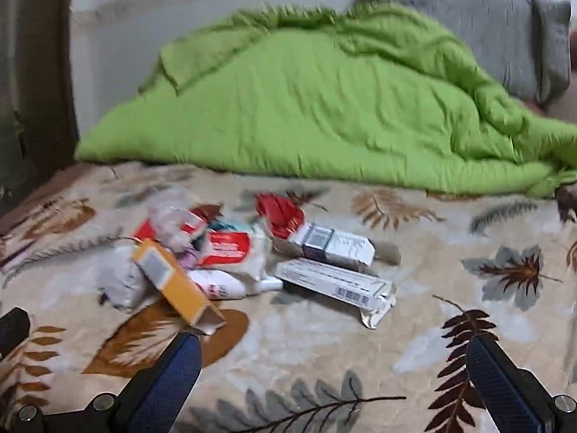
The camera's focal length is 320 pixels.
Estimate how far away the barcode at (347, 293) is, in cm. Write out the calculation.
Physical size ≈ 3.3 cm
Endpoints: (335, 289), (368, 302)
Apparent size = sqrt((368 - 335)^2 + (302 - 289)^2) = 35 px
Distance from the camera = focal length * physical size / apparent size = 320 * 3.3 / 35 = 30.2 cm
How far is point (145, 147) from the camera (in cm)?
59.5
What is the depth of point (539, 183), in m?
0.58
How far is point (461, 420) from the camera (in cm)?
20.0
